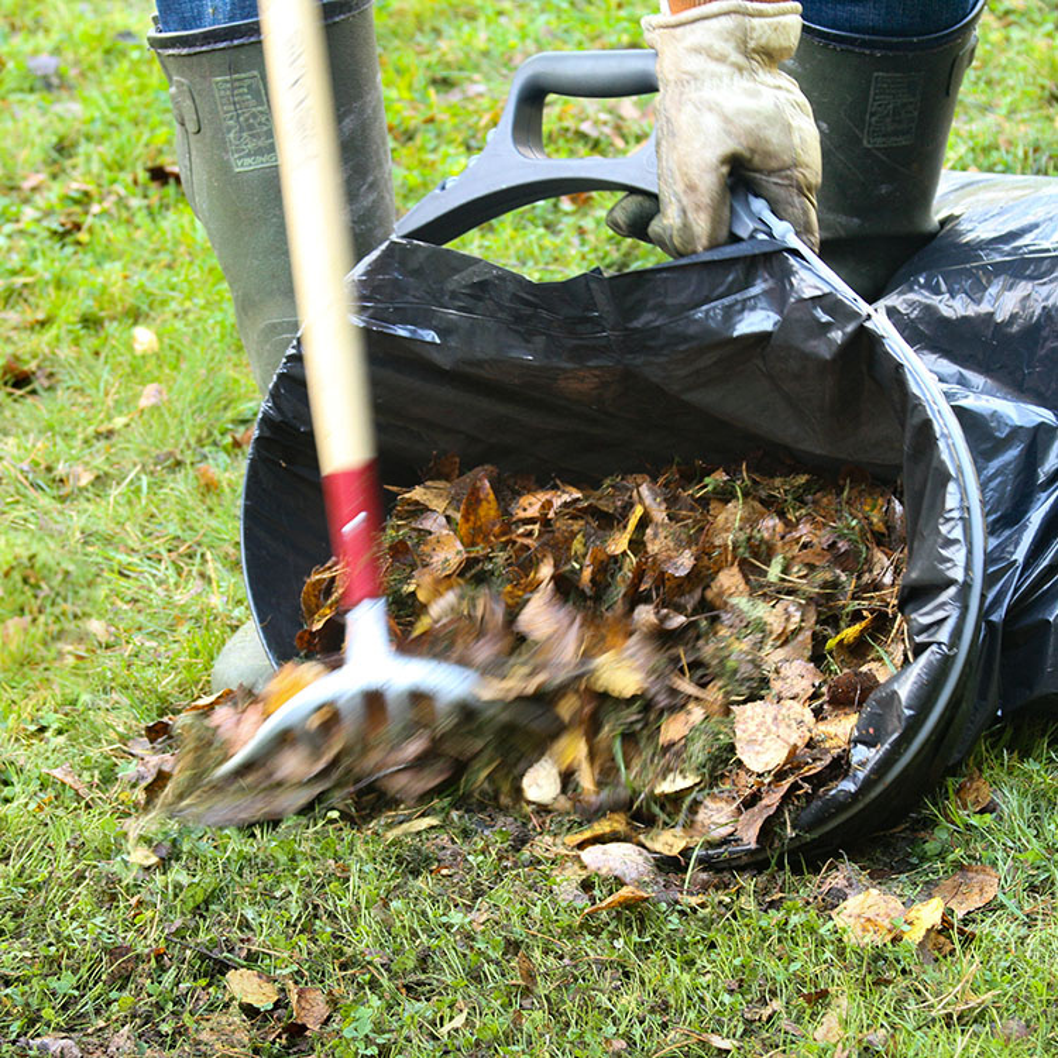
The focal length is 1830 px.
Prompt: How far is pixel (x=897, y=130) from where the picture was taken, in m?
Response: 1.28 m

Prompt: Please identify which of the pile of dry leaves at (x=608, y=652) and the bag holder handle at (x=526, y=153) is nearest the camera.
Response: the pile of dry leaves

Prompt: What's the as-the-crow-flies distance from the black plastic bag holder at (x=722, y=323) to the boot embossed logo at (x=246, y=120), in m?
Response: 0.38 m

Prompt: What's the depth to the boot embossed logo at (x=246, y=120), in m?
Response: 1.26 m

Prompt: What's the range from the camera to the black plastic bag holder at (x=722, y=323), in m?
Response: 1.11 m

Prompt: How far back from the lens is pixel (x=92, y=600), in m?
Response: 1.36 m

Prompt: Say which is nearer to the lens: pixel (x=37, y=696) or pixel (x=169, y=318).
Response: pixel (x=37, y=696)

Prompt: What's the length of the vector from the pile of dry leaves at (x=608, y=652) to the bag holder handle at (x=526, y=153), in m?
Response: 0.38 m

